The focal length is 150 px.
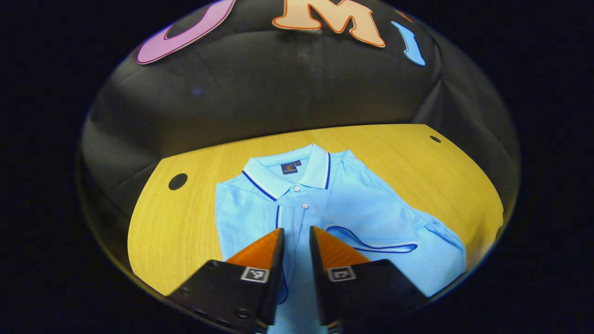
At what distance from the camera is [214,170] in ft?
0.847

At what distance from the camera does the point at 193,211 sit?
180mm

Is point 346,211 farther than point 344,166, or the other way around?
point 344,166

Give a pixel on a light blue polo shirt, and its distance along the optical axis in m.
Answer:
(352, 199), 0.191 m

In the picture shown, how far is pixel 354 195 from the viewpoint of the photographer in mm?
196

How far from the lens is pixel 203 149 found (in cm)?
32.7

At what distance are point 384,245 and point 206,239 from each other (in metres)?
0.219

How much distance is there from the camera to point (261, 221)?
172 mm

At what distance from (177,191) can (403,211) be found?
381 mm

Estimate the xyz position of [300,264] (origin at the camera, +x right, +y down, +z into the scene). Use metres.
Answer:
(0.004, 0.111, 0.127)

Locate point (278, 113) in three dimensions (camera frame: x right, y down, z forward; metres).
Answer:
(-0.045, -0.157, 0.330)

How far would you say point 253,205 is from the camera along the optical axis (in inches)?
7.51

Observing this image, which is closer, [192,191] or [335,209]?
[335,209]

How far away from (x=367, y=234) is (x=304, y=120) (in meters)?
0.319

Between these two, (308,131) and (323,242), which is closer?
(323,242)

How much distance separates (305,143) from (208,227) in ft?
0.855

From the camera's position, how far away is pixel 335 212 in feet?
0.583

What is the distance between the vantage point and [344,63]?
0.843 feet

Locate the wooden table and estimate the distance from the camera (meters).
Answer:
(185,222), 0.163 meters
